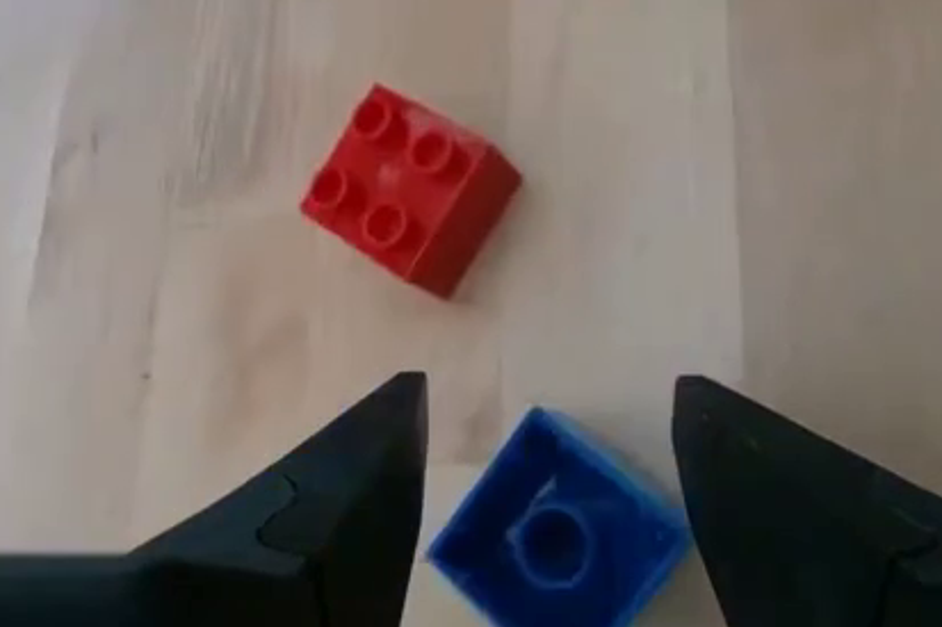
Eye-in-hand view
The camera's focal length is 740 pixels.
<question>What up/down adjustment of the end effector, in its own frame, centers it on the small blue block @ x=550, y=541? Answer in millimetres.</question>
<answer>The TCP, moving up or down in the gripper's own frame to center on the small blue block @ x=550, y=541, needs to go 28mm down.</answer>
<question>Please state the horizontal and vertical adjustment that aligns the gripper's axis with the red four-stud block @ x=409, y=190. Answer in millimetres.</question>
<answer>The in-plane displacement from the gripper axis to the red four-stud block @ x=409, y=190 amounts to 26mm to the left and 24mm up.</answer>
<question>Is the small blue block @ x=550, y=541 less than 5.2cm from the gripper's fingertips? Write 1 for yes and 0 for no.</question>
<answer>1</answer>
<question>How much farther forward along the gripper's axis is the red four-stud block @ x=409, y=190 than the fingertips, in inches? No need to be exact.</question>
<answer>In the pointing direction, the distance still to close between the jaws and the red four-stud block @ x=409, y=190 is 2in.</answer>
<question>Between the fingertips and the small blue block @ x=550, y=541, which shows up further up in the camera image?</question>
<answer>In the camera image, the fingertips appear further up.</answer>
